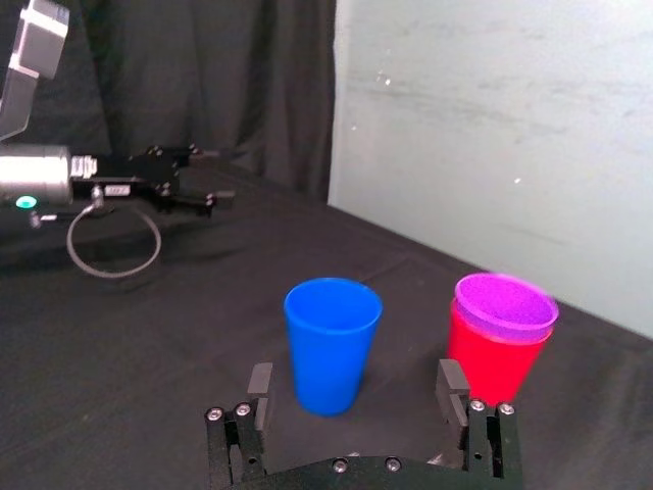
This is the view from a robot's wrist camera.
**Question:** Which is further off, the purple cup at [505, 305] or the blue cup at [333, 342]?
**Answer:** the purple cup

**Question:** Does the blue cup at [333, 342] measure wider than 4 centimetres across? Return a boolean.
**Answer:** true

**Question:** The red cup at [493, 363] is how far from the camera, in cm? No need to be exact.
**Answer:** 26 centimetres

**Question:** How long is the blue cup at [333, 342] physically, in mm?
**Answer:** 97 millimetres

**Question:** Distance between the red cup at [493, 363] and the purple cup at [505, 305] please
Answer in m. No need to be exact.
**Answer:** 0.06 metres

